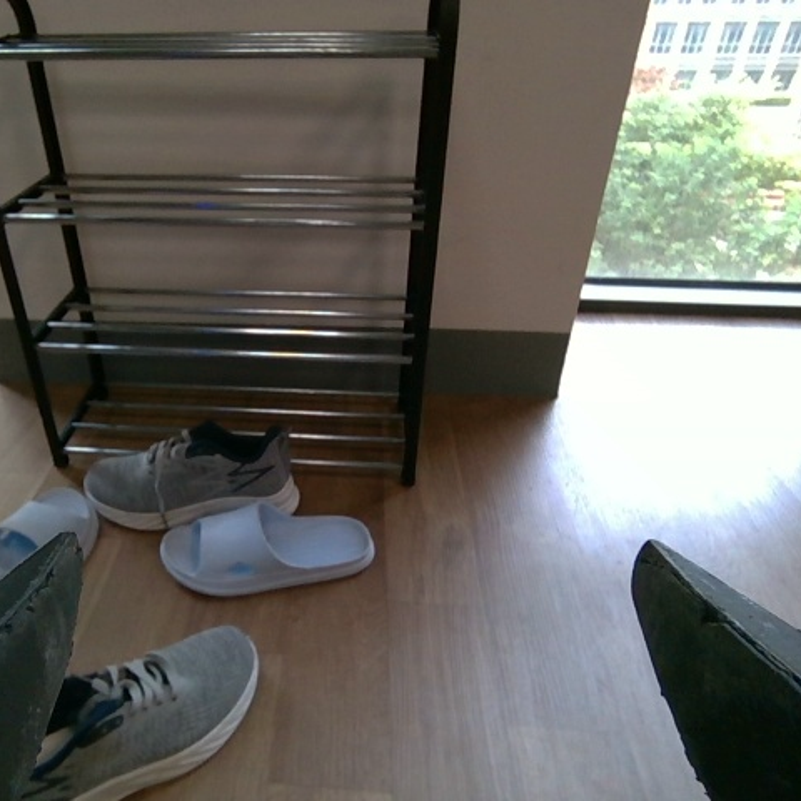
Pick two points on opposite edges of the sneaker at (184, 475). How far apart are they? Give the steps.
Physical span ~ 25.5 cm
Opposite edges: (84, 488), (289, 462)
Span in the image = sqrt((289 - 84)**2 + (488 - 462)**2) = 207 px
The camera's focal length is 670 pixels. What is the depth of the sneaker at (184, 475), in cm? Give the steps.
Distance = focal length * physical span / span in the image = 670 * 25.5 / 207 = 82.5 cm
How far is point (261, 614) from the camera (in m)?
0.72
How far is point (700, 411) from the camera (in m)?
1.05
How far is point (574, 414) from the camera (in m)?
1.04
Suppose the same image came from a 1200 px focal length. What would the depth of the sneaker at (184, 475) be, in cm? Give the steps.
Distance = focal length * physical span / span in the image = 1200 * 25.5 / 207 = 147.8 cm
